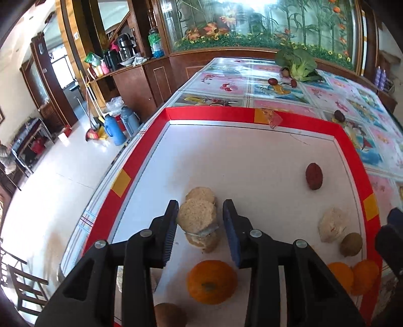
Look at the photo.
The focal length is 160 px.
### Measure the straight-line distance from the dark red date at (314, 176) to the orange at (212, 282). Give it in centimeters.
About 13.0 cm.

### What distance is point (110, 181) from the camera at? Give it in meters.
About 0.162 m.

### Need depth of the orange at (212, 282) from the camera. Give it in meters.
About 0.071 m.

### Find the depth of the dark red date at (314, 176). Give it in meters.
About 0.122 m.

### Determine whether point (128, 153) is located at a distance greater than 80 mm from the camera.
Yes.

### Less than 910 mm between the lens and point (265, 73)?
Yes.

